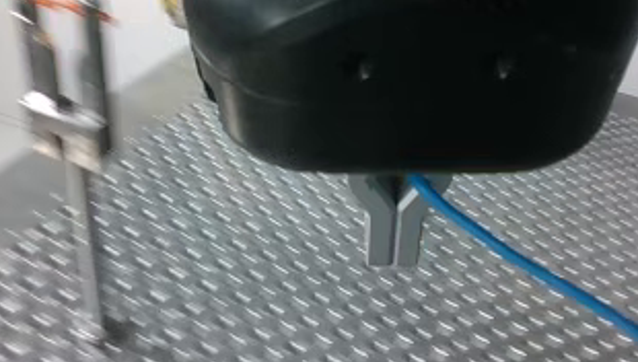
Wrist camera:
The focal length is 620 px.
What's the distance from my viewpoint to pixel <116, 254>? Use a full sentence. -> In this image, the depth of pixel <116, 254> is roughly 14.2 inches.
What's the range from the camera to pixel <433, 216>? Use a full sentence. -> From where the picture was taken, pixel <433, 216> is about 17.1 inches away.
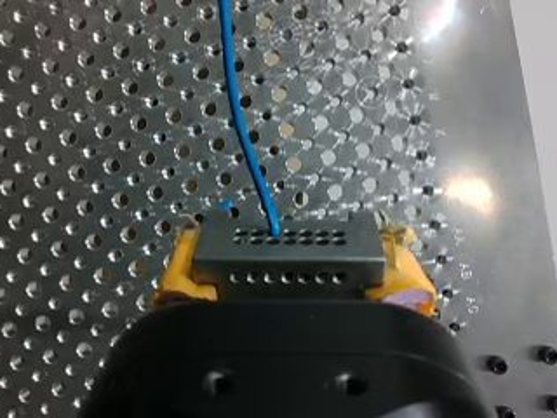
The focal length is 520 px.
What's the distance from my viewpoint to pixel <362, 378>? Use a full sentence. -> In this image, the depth of pixel <362, 378> is roughly 2.9 inches.
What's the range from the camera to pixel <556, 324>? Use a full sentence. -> From where the picture was taken, pixel <556, 324> is about 12.0 inches away.
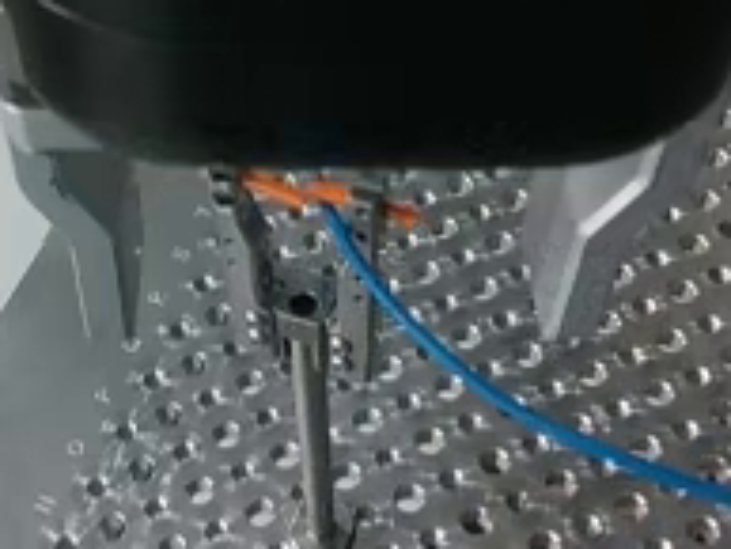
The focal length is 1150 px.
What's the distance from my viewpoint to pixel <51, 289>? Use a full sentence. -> In this image, the depth of pixel <51, 289> is roughly 15.3 inches.
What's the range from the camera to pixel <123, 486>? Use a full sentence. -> From where the picture was taken, pixel <123, 486> is about 13.7 inches away.
